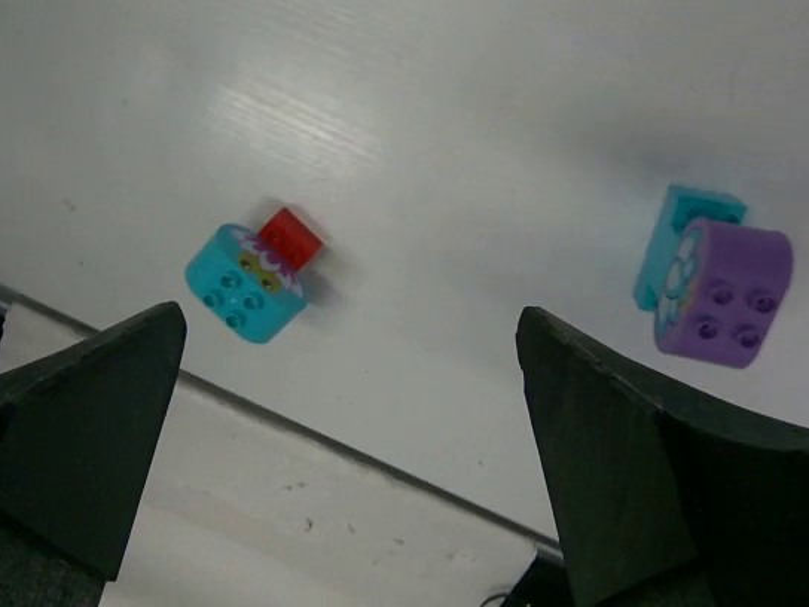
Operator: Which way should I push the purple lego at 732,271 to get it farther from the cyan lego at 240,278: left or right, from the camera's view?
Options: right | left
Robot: right
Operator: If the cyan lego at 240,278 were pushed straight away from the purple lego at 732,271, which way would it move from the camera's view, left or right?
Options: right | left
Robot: left
